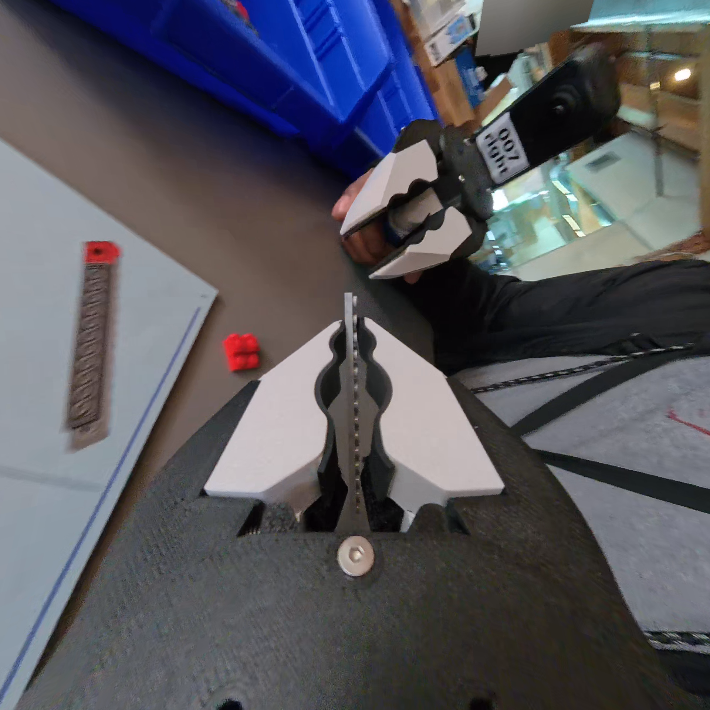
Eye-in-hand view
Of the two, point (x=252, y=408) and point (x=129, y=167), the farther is point (x=129, y=167).
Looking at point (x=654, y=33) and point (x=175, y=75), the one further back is point (x=654, y=33).
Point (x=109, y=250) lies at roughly 11.8 cm from the camera.
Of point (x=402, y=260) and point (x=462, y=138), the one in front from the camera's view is point (x=402, y=260).
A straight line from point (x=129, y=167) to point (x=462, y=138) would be 21.7 cm long.
